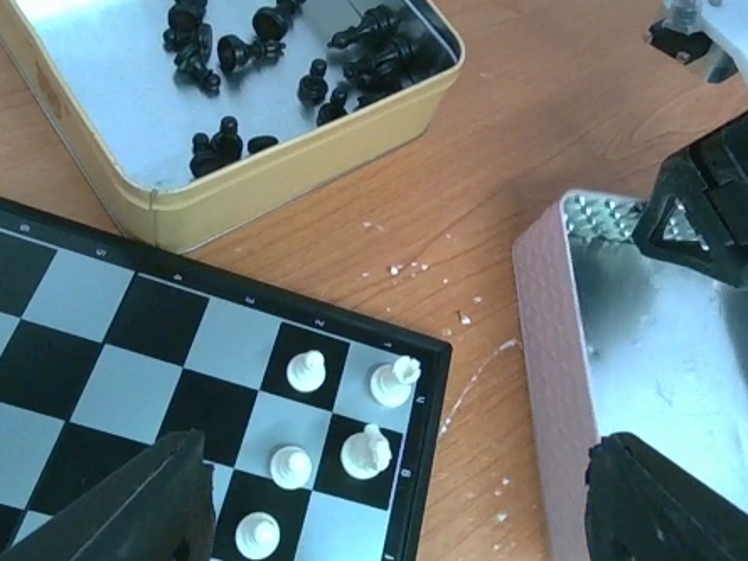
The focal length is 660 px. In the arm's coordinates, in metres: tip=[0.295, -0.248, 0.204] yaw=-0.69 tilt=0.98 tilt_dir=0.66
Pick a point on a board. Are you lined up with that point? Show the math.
Board: pixel (61, 369)
Where the gripper would land if lowered straight down: (257, 551)
Gap right in the picture ≈ -0.079 m
Gap up in the picture ≈ 0.062 m
Picture right, in the arm's axes = (cos(yaw), sin(yaw)) = (cos(-0.69), sin(-0.69)) = (0.771, -0.637)
Picture up, in the arm's axes = (-sin(yaw), cos(yaw)) = (0.637, 0.771)
Move = gap right × picture right + gap up × picture up = -0.079 × (0.771, -0.637) + 0.062 × (0.637, 0.771) = (-0.021, 0.098) m
Target = tip + move = (0.295, -0.248) + (-0.021, 0.098) = (0.274, -0.150) m
Distance to move = √((-0.021)² + 0.098²) = 0.100 m
Lined up (within 0.02 m)? 0.100 ≥ 0.02, so no
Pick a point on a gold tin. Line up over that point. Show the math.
Gold tin: pixel (364, 149)
Where the gripper would land if lowered straight down: (257, 551)
Gap right in the picture ≈ 0.035 m
Gap up in the picture ≈ 0.184 m
Picture right, in the arm's axes = (cos(yaw), sin(yaw)) = (cos(-0.69), sin(-0.69)) = (0.771, -0.637)
Picture up, in the arm's axes = (-sin(yaw), cos(yaw)) = (0.637, 0.771)
Move = gap right × picture right + gap up × picture up = 0.035 × (0.771, -0.637) + 0.184 × (0.637, 0.771) = (0.144, 0.120) m
Target = tip + move = (0.295, -0.248) + (0.144, 0.120) = (0.439, -0.128) m
Distance to move = √(0.144² + 0.120²) = 0.187 m
Lined up before the move (within 0.02 m)? 0.187 ≥ 0.02, so no
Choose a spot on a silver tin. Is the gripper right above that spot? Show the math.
Silver tin: pixel (553, 403)
Where the gripper would land if lowered straight down: (257, 551)
Gap right in the picture ≈ 0.126 m
Gap up in the picture ≈ 0.064 m
Picture right, in the arm's axes = (cos(yaw), sin(yaw)) = (cos(-0.69), sin(-0.69)) = (0.771, -0.637)
Picture up, in the arm's axes = (-sin(yaw), cos(yaw)) = (0.637, 0.771)
Move = gap right × picture right + gap up × picture up = 0.126 × (0.771, -0.637) + 0.064 × (0.637, 0.771) = (0.138, -0.031) m
Target = tip + move = (0.295, -0.248) + (0.138, -0.031) = (0.433, -0.279) m
Distance to move = √(0.138² + (-0.031)²) = 0.141 m
Lined up (within 0.02 m)? 0.141 ≥ 0.02, so no
